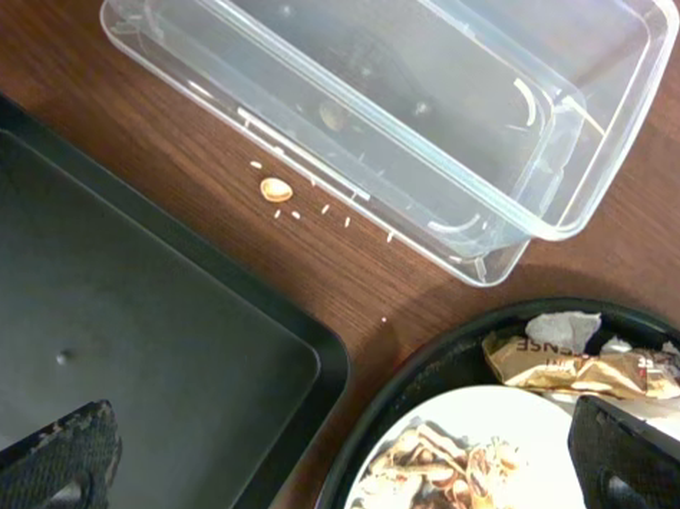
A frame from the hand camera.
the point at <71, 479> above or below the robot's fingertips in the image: below
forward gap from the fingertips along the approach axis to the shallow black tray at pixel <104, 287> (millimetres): 166
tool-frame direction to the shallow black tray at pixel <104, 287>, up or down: down
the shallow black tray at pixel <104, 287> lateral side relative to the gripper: left
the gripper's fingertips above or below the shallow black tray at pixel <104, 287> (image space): below
